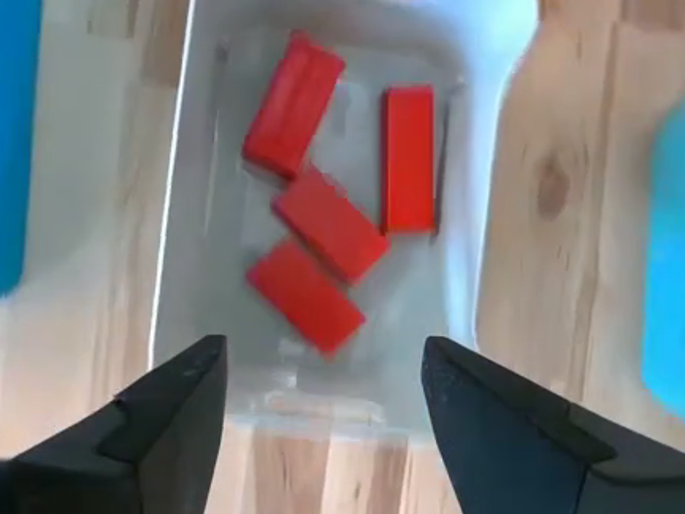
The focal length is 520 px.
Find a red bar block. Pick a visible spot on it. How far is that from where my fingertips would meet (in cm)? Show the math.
Where the fingertips would meet: at (335, 362), depth ≈ 11.0 cm
Red bar block: at (313, 207), depth ≈ 26.1 cm
Forward = object depth - fingertip depth = 26.1 - 11.0 = 15.1 cm
Right of the fingertips ≈ 0.3 cm
Down from the fingertips ≈ -5.2 cm
Distance = √(forward² + right² + down²) = √(15.1² + 0.3² + (-5.2)²) = 16.0 cm
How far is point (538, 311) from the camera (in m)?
0.289
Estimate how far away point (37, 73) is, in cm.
26.8
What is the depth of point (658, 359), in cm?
27.5
